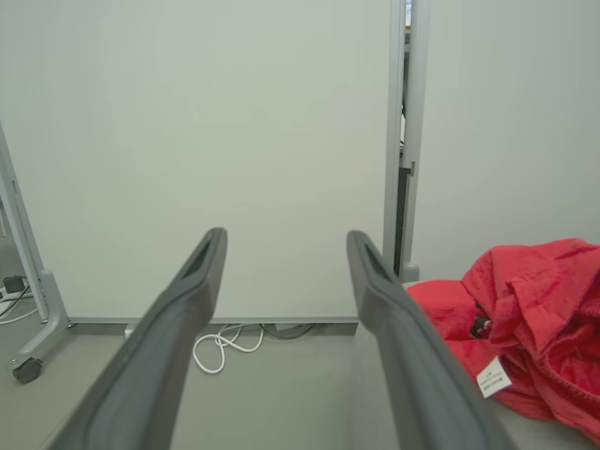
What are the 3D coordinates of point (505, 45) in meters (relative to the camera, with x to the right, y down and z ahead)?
(0.423, -0.370, 0.621)

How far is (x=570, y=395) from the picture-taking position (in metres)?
0.226

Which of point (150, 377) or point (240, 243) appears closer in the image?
point (150, 377)

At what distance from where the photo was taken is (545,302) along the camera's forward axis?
240 millimetres

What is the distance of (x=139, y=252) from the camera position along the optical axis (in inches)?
32.45

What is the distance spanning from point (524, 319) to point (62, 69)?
96.2cm

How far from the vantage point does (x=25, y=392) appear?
2.404 ft

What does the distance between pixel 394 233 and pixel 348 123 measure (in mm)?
295

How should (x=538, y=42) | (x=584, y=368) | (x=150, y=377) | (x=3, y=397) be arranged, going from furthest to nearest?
(x=3, y=397) → (x=538, y=42) → (x=584, y=368) → (x=150, y=377)

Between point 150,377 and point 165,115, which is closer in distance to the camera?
point 150,377

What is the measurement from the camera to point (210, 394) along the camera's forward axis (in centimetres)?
72.9

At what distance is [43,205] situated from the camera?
793 mm

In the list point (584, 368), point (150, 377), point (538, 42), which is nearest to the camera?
point (150, 377)

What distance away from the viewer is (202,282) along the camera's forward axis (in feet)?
0.268

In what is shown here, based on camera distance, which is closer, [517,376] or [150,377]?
[150,377]

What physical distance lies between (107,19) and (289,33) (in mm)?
405

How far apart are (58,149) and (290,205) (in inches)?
23.88

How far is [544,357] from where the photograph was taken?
0.762 feet

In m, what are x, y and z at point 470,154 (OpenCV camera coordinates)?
(0.387, -0.159, 0.699)

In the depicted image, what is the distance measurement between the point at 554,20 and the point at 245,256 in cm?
85.4

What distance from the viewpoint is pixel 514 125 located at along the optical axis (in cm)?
67.1

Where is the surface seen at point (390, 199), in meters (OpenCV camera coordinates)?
(0.218, -0.063, 0.746)

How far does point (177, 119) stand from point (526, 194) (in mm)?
837
